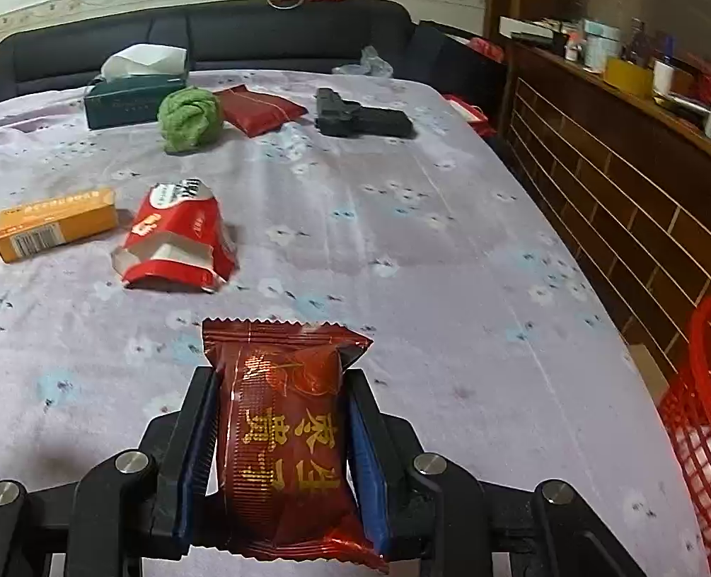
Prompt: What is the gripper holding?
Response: It is holding a shiny dark red packet with gold Chinese characters on it.

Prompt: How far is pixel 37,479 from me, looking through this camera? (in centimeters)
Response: 14.5 cm.

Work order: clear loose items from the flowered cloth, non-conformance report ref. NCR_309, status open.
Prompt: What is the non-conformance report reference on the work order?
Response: NCR_309

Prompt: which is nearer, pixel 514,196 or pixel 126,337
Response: Pixel 126,337 is closest.

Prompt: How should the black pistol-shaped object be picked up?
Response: By the grip, pointed away from people

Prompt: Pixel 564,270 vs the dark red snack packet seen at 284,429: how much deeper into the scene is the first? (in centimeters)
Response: It's 21.7 cm deeper.

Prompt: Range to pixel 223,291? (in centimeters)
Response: Around 26.2 cm.

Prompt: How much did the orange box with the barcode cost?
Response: I can't tell its price from the photo.

